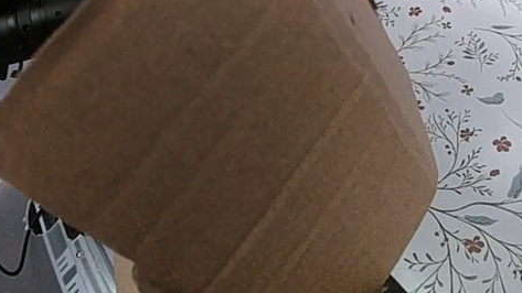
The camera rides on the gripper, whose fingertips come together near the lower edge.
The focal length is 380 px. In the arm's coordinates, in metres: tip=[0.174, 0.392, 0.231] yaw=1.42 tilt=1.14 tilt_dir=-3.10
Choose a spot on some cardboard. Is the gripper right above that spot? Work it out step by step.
Cardboard: pixel (254, 198)
Spot straight below the gripper: (276, 290)
Gap right in the image ≈ 0.014 m, ignoring height (the point only appears left of the landing spot because of the viewpoint)
Gap up in the image ≈ 0.008 m
Image right, in the arm's axes = (cos(yaw), sin(yaw)) = (cos(1.42), sin(1.42)) = (0.150, 0.989)
Image up, in the arm's axes = (-sin(yaw), cos(yaw)) = (-0.989, 0.150)
Move = gap right × image right + gap up × image up = 0.014 × (0.150, 0.989) + 0.008 × (-0.989, 0.150) = (-0.006, 0.015) m
New position = tip + move = (0.174, 0.392) + (-0.006, 0.015) = (0.168, 0.407) m
Length of the move = √((-0.006)² + 0.015²) = 0.016 m
Lined up (within 0.02 m)? 0.016 < 0.02, so yes
